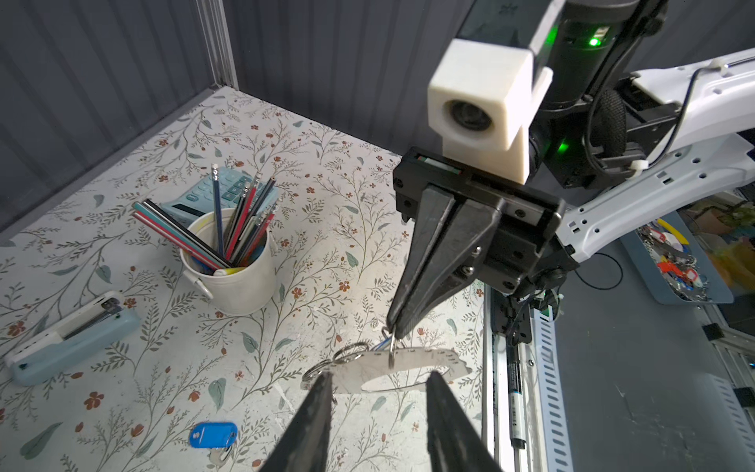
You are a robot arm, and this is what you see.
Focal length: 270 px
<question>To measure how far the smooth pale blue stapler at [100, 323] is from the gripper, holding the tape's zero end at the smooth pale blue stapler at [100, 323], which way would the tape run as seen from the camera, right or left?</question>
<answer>Right.</answer>
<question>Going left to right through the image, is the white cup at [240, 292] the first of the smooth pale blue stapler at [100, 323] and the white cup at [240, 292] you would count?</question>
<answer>No.</answer>
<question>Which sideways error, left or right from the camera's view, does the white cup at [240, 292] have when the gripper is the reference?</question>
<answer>Left.</answer>
